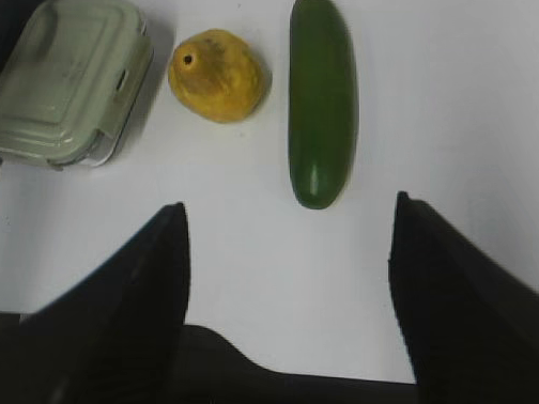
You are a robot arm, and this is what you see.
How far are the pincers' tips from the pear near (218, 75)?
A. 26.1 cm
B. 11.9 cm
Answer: A
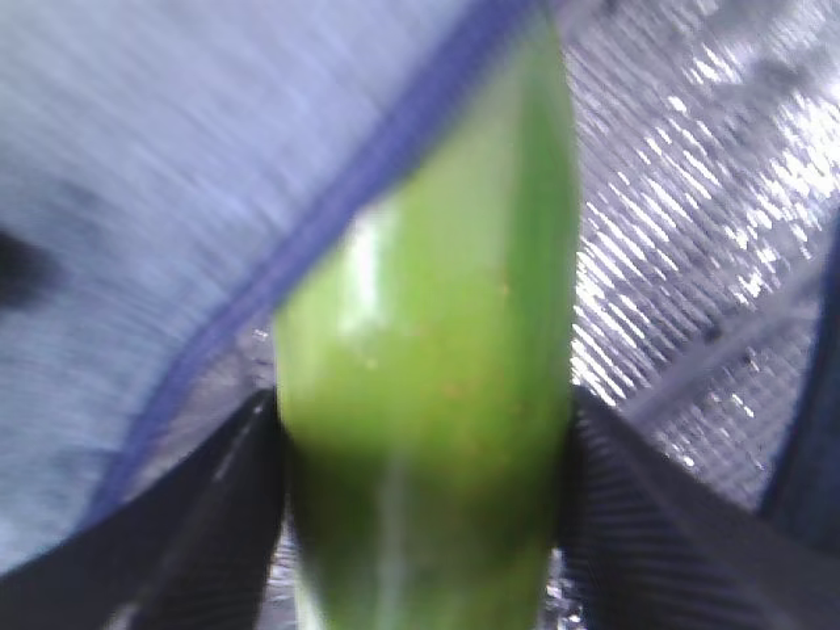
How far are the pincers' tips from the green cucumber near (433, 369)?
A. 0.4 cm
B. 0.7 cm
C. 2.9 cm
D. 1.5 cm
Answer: C
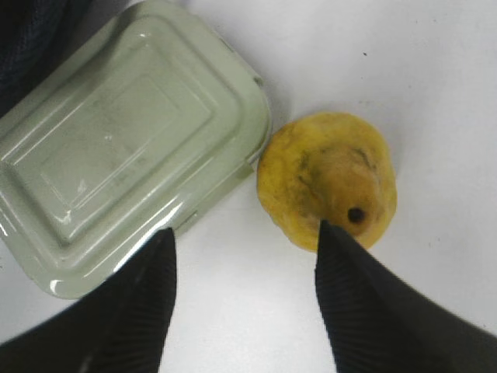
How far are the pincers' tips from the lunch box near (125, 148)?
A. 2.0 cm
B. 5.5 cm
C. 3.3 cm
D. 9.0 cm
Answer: D
